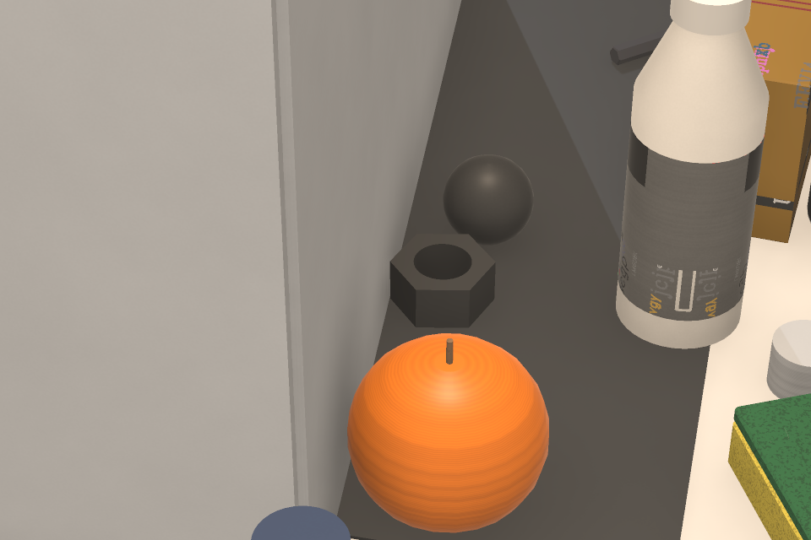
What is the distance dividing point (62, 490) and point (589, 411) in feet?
0.733

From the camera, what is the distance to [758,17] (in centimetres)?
88.9

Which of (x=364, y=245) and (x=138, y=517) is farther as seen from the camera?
(x=364, y=245)

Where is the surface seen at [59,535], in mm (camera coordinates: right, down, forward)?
(-121, 93, 710)

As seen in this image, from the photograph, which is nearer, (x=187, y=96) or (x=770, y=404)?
(x=187, y=96)

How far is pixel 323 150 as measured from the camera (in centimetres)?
65.7

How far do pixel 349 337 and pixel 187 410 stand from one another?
0.105m

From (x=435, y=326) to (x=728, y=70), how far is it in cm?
16.9

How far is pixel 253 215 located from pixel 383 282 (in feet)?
0.775

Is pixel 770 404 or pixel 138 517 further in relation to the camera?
pixel 770 404

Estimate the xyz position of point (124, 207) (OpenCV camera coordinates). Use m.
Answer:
(-0.085, -0.019, 0.616)

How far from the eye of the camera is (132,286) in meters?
0.635

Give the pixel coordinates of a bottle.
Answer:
[692,178]

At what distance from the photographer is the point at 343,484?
775 mm

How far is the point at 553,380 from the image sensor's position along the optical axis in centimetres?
82.5

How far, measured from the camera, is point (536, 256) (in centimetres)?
89.0

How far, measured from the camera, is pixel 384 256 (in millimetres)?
838

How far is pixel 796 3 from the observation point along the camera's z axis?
0.898 metres
